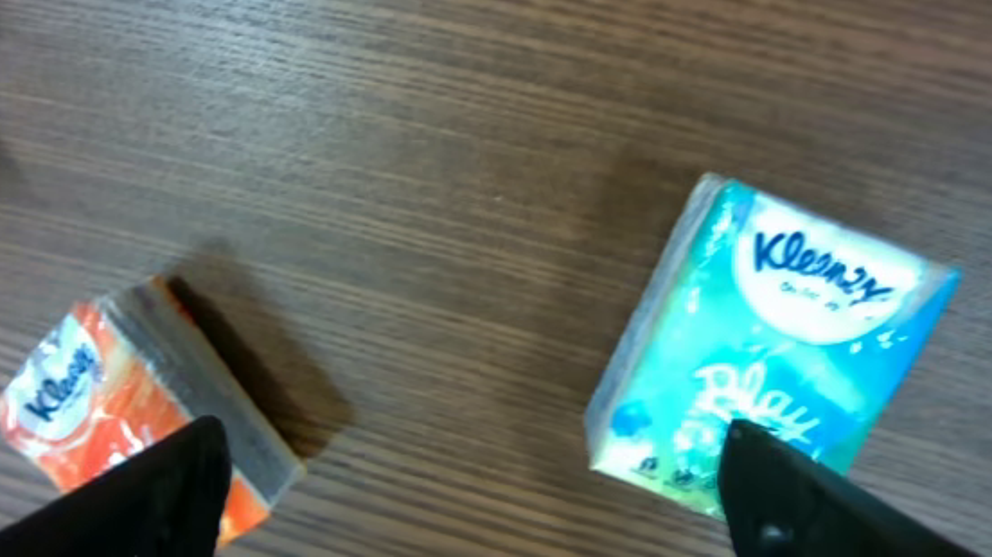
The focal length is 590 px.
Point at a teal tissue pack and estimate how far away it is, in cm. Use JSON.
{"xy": [789, 311], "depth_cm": 12.1}
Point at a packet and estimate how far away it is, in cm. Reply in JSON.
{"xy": [123, 376], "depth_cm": 14.9}
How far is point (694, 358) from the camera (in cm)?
12.5
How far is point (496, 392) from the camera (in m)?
0.17
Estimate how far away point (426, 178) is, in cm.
15.8
